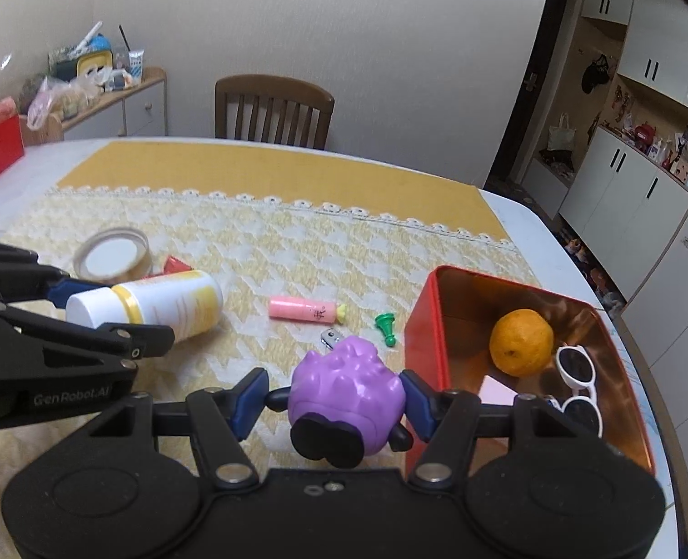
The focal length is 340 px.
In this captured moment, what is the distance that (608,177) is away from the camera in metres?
1.681

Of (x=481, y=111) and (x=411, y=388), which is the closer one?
(x=411, y=388)

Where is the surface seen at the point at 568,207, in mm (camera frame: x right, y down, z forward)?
(1713, -570, 2130)

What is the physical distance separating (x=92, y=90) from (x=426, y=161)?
3.811 feet

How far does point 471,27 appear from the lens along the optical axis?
0.869 metres

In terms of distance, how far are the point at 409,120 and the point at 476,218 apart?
0.819 m

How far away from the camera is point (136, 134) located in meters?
0.847

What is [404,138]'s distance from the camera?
116.6cm

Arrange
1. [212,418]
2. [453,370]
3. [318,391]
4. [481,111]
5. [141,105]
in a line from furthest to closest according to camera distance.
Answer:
[481,111], [141,105], [453,370], [318,391], [212,418]

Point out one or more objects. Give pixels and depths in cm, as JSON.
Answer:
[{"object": "pink tube", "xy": [305, 310], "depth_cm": 25.8}, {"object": "open red tin", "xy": [421, 341], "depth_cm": 22.5}, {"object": "wooden chair", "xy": [274, 109], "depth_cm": 104.8}, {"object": "purple spiky toy", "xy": [346, 386], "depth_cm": 11.2}]

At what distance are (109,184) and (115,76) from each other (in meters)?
0.726

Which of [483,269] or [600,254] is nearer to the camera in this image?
[483,269]

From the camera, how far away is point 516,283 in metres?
0.254

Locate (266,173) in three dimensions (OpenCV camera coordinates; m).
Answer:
(-0.106, -0.147, 0.443)

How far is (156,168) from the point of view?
0.418m

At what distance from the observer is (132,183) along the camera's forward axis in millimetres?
381

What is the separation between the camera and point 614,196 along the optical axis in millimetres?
1640

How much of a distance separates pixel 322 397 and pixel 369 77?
3.830 feet
